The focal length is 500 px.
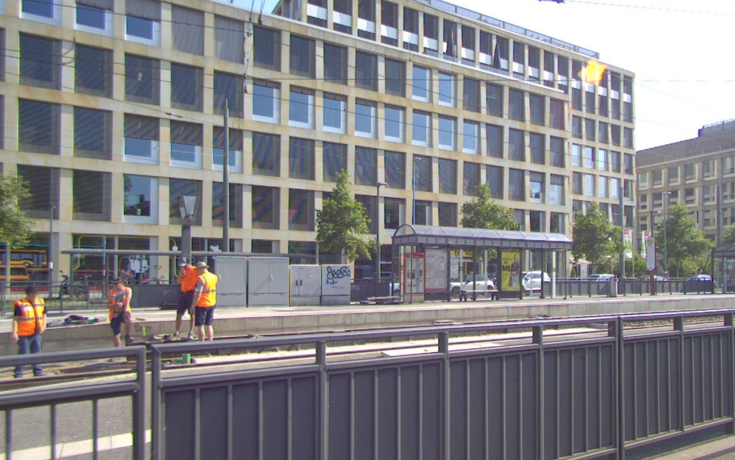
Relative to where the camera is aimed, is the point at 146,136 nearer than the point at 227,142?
Yes

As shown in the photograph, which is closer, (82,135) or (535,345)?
(535,345)

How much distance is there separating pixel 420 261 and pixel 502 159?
30.2m

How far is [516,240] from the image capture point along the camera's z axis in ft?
67.7

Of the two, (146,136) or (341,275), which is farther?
(146,136)

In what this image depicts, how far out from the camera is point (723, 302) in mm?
22009

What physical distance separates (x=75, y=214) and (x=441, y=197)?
89.8 ft

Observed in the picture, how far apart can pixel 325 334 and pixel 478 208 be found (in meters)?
27.2

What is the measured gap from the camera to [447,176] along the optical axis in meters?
44.0

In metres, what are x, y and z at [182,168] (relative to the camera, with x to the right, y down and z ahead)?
(-12.24, -3.88, 33.49)

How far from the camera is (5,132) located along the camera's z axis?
2926 cm

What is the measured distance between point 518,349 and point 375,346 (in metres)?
3.72

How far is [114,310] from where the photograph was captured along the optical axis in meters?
11.0

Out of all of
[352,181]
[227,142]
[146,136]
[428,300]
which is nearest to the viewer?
[428,300]

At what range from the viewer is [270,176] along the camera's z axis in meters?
36.2

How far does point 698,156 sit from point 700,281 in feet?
192

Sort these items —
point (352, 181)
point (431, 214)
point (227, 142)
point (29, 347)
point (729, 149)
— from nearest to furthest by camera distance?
point (29, 347)
point (227, 142)
point (352, 181)
point (431, 214)
point (729, 149)

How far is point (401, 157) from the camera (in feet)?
138

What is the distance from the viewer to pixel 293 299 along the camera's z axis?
17.8m

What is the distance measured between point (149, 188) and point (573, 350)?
3122cm

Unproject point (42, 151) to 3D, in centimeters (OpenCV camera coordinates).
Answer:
(-1903, -439, 2995)

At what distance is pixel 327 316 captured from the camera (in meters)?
13.8

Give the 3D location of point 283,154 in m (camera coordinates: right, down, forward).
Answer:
(-6.12, -5.29, 36.84)
